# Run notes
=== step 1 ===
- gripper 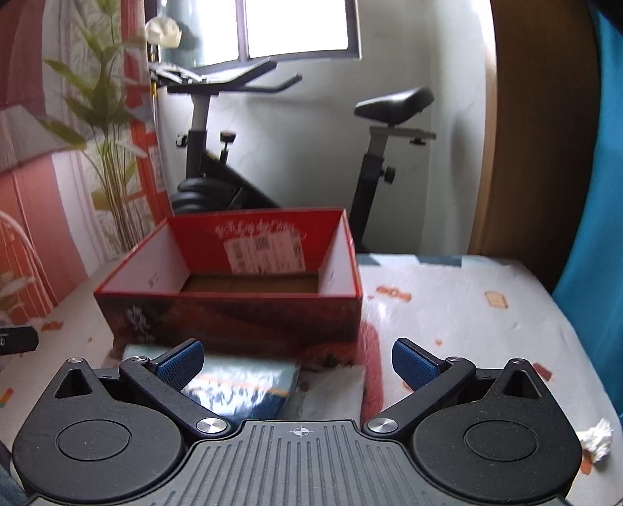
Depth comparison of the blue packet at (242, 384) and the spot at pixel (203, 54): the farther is the spot at pixel (203, 54).
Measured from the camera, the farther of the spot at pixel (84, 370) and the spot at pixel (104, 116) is the spot at pixel (104, 116).
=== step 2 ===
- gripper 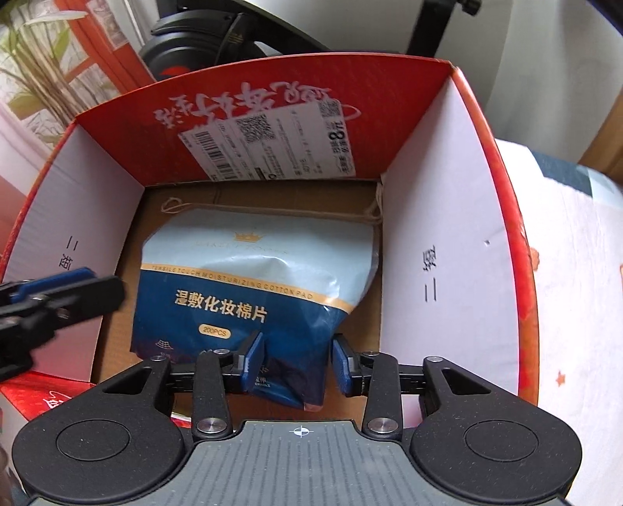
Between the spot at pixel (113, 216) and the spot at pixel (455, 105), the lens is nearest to the spot at pixel (455, 105).
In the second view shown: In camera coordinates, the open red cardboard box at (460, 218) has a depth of 5 in.
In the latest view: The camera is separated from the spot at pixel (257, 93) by 6 in.
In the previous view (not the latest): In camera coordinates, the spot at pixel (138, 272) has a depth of 15 in.
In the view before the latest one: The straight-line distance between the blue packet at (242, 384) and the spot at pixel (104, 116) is 28 in.
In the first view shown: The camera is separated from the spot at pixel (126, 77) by 22 in.
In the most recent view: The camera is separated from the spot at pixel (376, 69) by 5 in.
